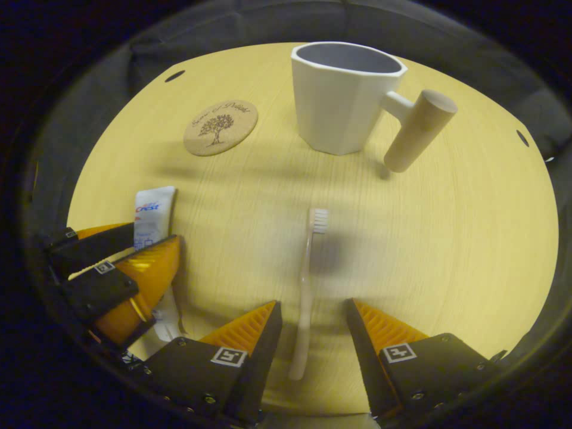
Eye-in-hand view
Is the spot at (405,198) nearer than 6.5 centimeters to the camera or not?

nope

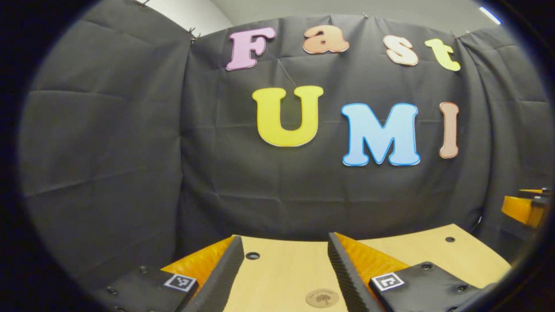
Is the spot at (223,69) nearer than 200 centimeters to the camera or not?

yep

